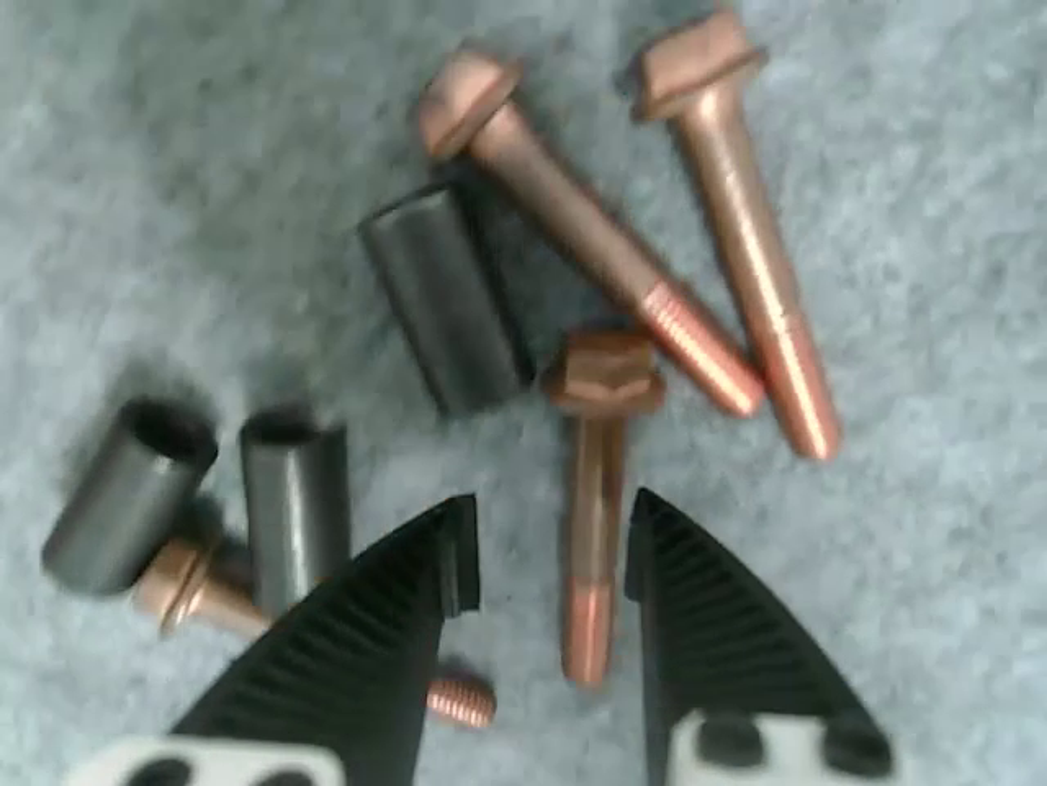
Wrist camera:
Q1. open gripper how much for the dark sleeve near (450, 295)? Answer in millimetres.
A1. About 17 mm

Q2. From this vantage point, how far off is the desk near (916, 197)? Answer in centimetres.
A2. About 12.2 cm

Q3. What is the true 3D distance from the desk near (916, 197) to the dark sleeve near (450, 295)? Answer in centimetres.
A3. About 7.9 cm

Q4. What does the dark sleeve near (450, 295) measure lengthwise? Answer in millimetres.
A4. About 35 mm

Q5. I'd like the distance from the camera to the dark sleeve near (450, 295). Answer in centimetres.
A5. About 11.5 cm

